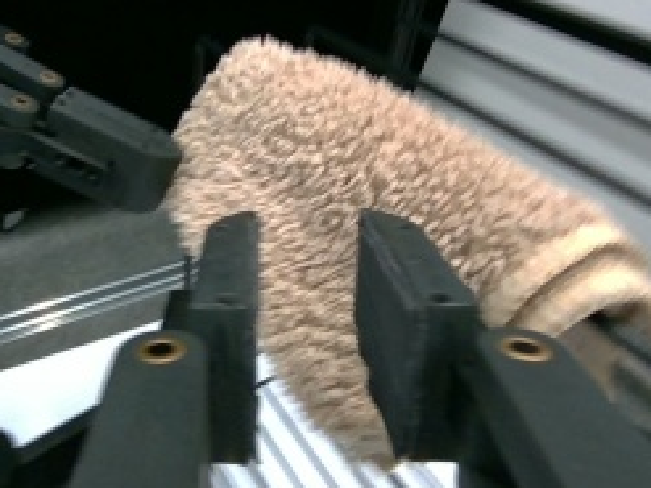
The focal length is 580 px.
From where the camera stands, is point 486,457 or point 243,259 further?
point 243,259

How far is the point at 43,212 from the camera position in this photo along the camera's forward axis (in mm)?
1539

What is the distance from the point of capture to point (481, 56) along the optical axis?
151.0 cm

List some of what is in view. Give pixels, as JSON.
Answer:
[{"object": "towel", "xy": [362, 199]}]

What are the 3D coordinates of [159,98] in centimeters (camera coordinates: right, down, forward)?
(-39.6, -34.5, 131.5)

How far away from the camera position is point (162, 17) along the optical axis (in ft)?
3.92

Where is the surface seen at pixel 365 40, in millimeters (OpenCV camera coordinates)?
(101, -538, 1516)

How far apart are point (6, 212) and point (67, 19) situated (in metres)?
0.55

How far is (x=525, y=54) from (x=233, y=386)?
149.7 cm

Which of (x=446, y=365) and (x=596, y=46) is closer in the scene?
(x=446, y=365)

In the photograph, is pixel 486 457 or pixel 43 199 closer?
pixel 486 457

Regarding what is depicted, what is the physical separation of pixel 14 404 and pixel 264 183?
30.2 cm

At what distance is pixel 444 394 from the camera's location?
0.08 metres

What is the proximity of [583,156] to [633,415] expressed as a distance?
0.56 metres

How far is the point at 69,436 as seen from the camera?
0.200 ft

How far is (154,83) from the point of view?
1.28 metres

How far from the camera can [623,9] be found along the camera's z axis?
3.956 ft

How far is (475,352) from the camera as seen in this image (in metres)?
0.07
